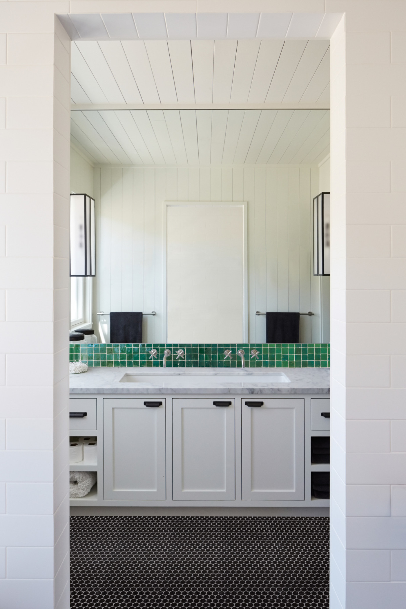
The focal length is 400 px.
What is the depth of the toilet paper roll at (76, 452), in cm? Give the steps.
Edge pixels: (76, 442), (76, 462)
Physical size ≈ 12.4 cm
Size in the image = 462 - 442 = 20 px
Depth = focal length × physical size / size in the image = 400 × 12.4 / 20 = 248.0 cm
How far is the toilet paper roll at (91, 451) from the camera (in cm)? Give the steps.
Edge pixels: (89, 441), (89, 465)
Physical size ≈ 14.4 cm
Size in the image = 465 - 441 = 24 px
Depth = focal length × physical size / size in the image = 400 × 14.4 / 24 = 240.0 cm
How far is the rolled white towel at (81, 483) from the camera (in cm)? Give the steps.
Edge pixels: (69, 481), (96, 481)
Physical size ≈ 16.3 cm
Size in the image = 96 - 69 = 27 px
Depth = focal length × physical size / size in the image = 400 × 16.3 / 27 = 241.5 cm
